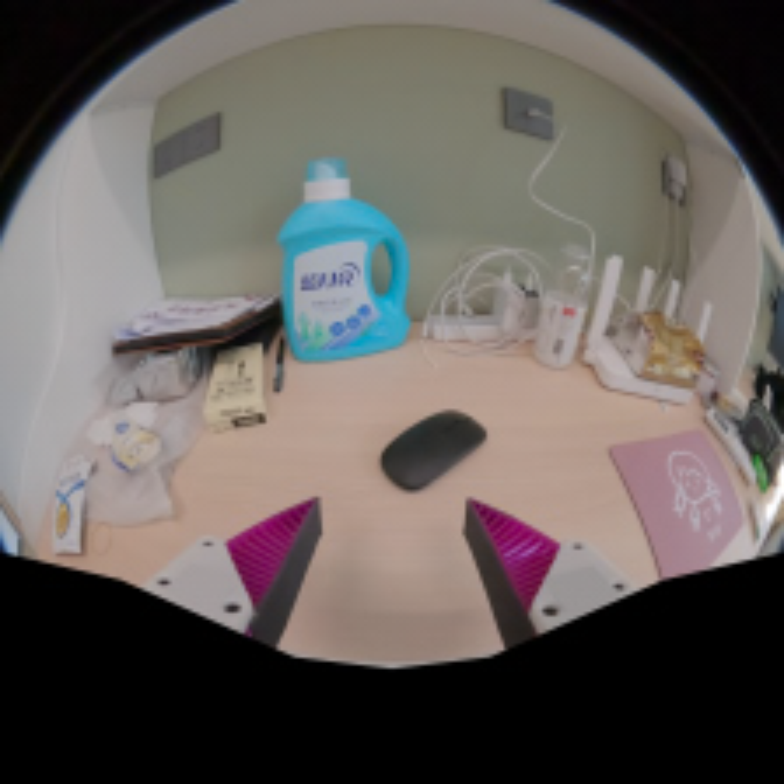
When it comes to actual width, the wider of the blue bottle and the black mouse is the blue bottle.
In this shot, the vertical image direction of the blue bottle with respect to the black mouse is up.
